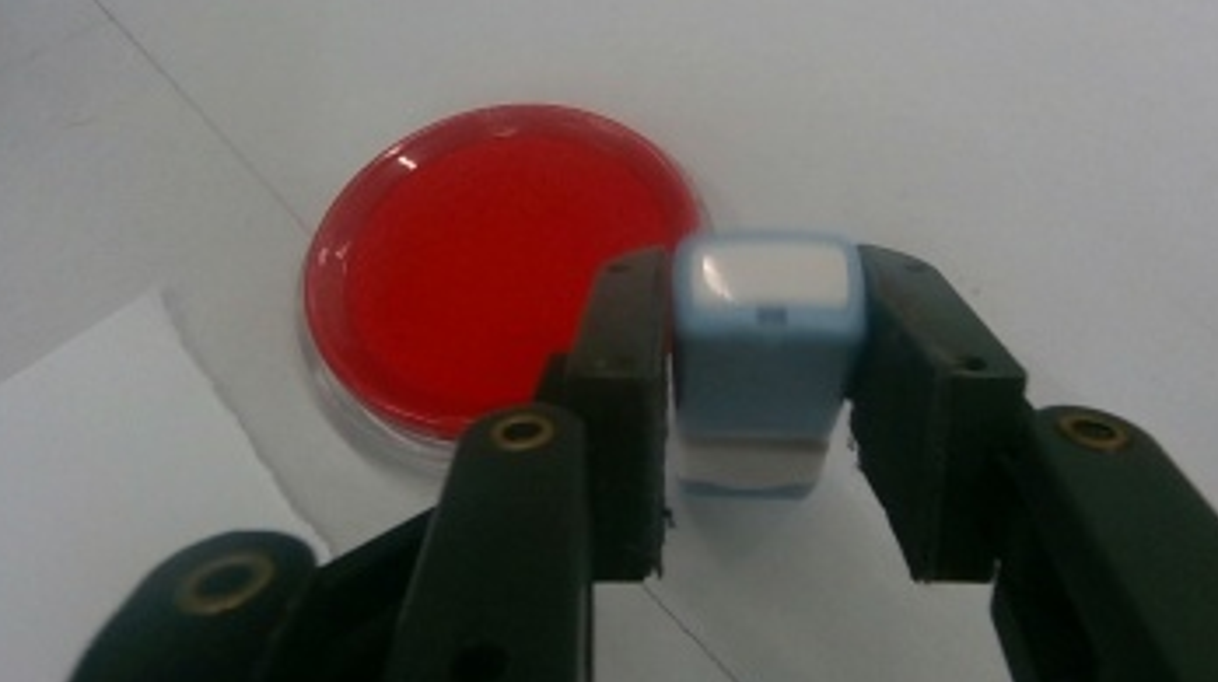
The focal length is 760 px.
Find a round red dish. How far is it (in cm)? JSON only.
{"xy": [474, 229], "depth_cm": 15.1}
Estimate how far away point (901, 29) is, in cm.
20.1
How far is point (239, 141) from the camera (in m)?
0.18
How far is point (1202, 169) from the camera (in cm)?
17.3
